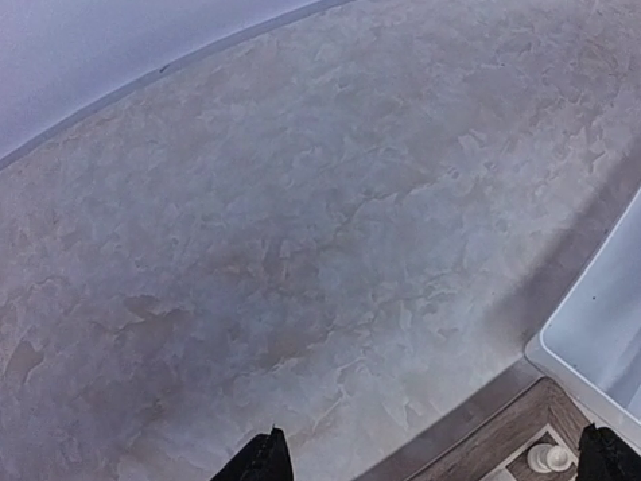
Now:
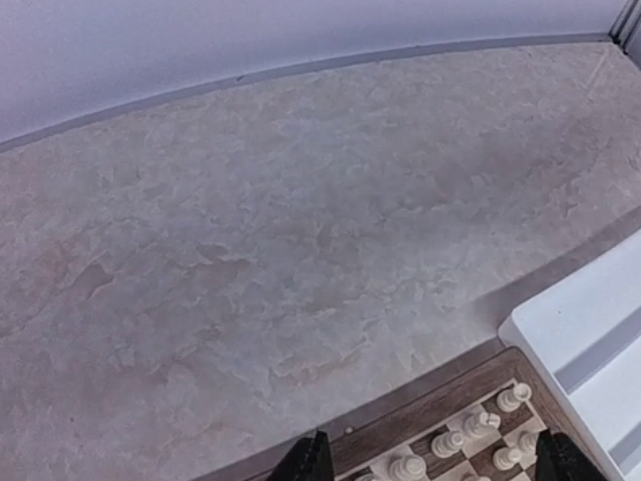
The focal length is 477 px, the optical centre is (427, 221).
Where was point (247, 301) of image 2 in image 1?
[188, 364]
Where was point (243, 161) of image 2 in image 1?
[166, 176]
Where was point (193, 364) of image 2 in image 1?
[141, 453]
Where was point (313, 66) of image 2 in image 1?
[245, 35]
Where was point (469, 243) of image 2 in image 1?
[466, 232]
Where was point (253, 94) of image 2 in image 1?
[174, 87]
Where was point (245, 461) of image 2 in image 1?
out of view
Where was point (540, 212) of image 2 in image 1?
[557, 171]
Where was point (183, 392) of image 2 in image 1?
out of view
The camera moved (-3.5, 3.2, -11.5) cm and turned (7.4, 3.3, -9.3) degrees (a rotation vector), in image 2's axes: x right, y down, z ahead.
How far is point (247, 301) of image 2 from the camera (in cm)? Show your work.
Same point in image 1: (188, 364)
Lens distortion: too large to triangulate
Depth ≈ 35.6 cm
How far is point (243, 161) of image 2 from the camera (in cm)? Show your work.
Same point in image 1: (166, 176)
Lens distortion: too large to triangulate
Depth ≈ 43.0 cm
